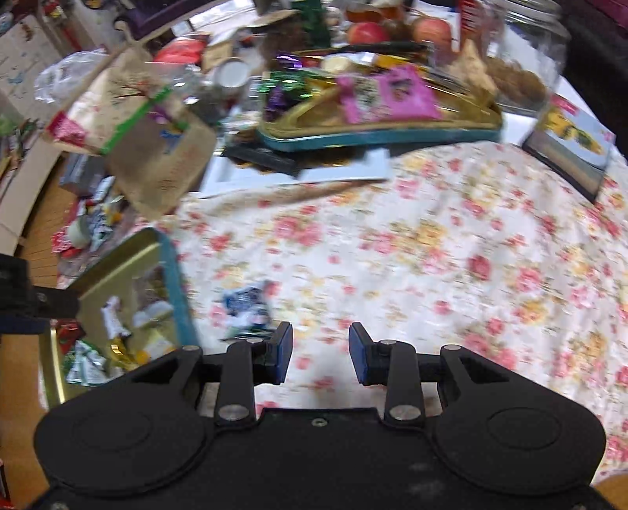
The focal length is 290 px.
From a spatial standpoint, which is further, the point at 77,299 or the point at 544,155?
the point at 77,299

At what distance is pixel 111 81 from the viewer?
0.857ft

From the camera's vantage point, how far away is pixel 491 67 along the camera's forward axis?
0.285m

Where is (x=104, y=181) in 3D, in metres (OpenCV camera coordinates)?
(-0.353, -0.125, 0.370)

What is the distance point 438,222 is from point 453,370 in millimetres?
223

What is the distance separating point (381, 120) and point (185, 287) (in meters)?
0.283

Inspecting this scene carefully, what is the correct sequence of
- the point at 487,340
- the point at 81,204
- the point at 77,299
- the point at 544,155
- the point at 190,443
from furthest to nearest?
the point at 81,204 → the point at 77,299 → the point at 544,155 → the point at 487,340 → the point at 190,443

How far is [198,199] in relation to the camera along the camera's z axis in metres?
0.336

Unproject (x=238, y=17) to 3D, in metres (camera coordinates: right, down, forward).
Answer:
(-0.688, -1.991, 1.743)

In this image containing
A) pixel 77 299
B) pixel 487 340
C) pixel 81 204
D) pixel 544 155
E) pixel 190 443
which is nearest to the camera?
pixel 190 443

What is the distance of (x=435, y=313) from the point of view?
23.1 cm

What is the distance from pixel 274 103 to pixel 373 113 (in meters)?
0.110

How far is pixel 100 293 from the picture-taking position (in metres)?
0.327

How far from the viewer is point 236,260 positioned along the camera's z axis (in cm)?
30.2

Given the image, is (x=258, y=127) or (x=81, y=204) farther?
(x=81, y=204)

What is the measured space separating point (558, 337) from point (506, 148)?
215 mm

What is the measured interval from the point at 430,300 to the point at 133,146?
0.378 metres

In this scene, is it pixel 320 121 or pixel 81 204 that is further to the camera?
pixel 81 204

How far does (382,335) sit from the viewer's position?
0.237m

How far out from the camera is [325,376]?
9.20 inches

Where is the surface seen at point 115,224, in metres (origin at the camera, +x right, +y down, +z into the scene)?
(-0.305, -0.049, 0.354)

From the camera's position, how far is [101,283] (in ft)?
1.093

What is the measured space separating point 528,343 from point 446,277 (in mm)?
99
